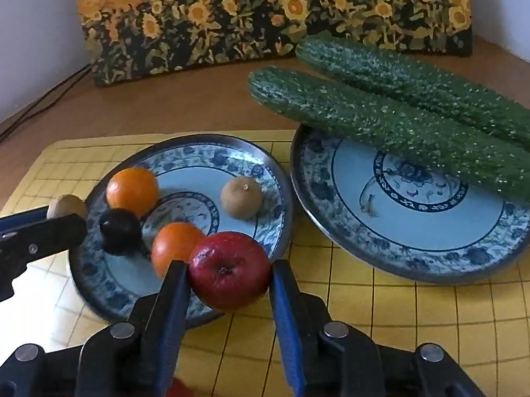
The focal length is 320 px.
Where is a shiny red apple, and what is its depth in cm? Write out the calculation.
Position in the image: (229, 268)
Edge pixels: (192, 287), (264, 252)
Apparent size = √((264 − 192)² + (287 − 252)²) = 80 px
Actual size ≈ 2.8 cm
Distance = focal length × actual size / apparent size = 320 × 2.8 / 80 = 11.2 cm
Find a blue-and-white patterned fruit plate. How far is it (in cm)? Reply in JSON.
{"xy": [421, 225], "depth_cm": 16.0}
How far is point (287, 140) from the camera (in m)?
0.24
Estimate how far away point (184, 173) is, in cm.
23.3
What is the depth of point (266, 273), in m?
0.11
